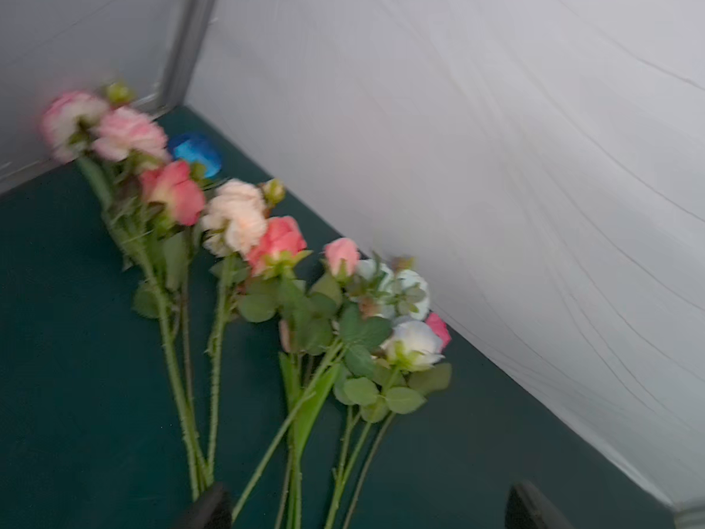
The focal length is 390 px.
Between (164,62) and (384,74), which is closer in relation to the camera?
(384,74)

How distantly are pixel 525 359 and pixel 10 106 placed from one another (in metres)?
0.751

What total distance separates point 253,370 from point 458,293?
0.374m

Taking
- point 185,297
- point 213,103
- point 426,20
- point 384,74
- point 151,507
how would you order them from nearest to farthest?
1. point 151,507
2. point 185,297
3. point 426,20
4. point 384,74
5. point 213,103

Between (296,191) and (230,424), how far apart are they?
379 mm

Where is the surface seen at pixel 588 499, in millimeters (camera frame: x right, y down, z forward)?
(382, 356, 605)

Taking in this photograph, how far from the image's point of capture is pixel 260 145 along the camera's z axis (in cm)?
62.9

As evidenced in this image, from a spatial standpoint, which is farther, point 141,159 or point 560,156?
point 560,156

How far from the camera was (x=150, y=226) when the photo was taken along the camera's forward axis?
423 mm

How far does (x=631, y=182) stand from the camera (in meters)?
0.487

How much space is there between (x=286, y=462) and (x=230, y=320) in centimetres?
15.1

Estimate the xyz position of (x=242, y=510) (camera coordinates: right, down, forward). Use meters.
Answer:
(-0.095, 0.200, 0.334)

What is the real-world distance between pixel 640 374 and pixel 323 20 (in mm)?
689

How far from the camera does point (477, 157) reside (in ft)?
1.756

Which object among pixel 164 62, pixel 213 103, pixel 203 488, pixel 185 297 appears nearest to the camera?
pixel 203 488

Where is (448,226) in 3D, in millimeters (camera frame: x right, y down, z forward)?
(146, -53, 600)

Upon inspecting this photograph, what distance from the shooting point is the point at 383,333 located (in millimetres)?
466

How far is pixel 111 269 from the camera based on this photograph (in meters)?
0.395

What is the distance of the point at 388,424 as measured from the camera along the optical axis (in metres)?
0.469

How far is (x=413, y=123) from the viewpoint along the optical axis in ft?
1.772

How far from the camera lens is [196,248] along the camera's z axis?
45.8 centimetres

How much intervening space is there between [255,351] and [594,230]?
1.539 ft

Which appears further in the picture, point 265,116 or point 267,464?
point 265,116
